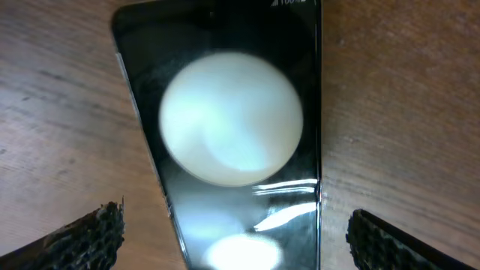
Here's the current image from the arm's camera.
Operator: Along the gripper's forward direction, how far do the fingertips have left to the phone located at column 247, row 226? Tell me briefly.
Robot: Roughly 2.0 cm.
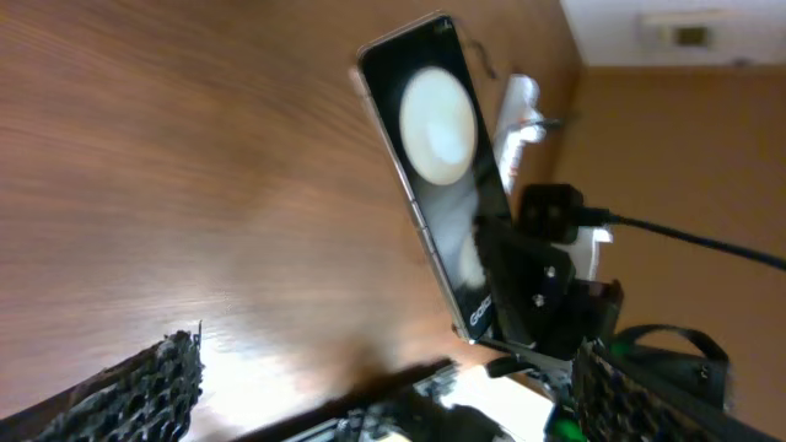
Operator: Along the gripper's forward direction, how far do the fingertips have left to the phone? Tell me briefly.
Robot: Roughly 11.7 cm.
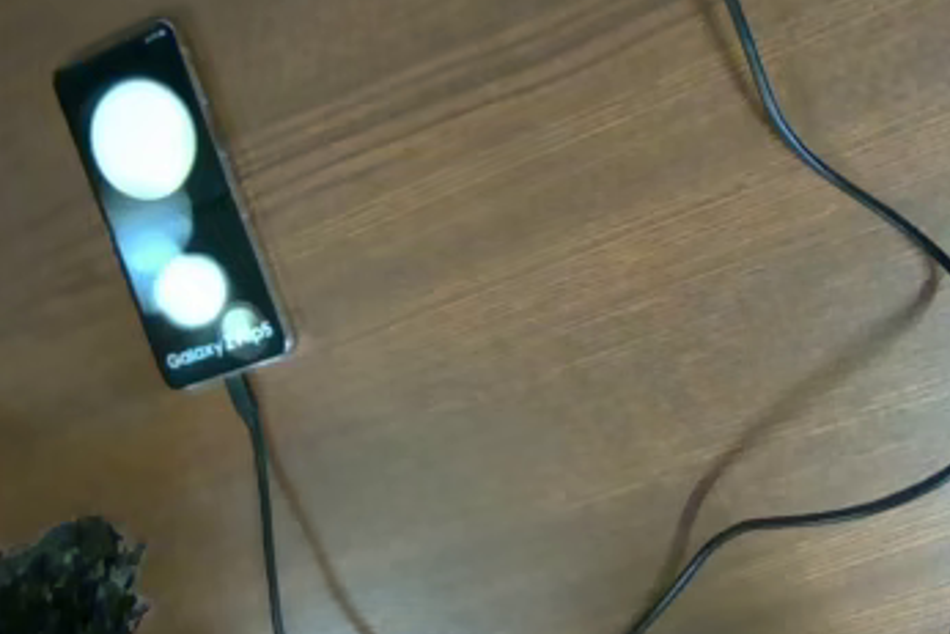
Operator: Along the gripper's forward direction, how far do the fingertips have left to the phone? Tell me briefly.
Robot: Roughly 32.6 cm.
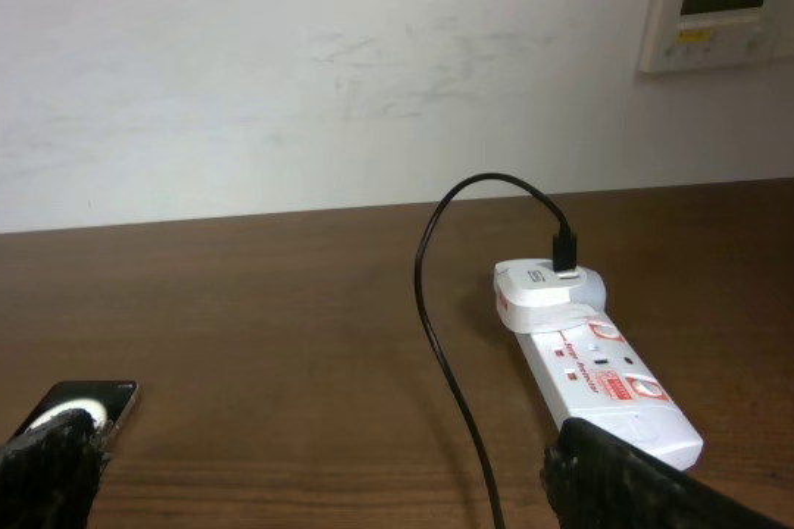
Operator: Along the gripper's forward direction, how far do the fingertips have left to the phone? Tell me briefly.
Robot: Roughly 20.8 cm.
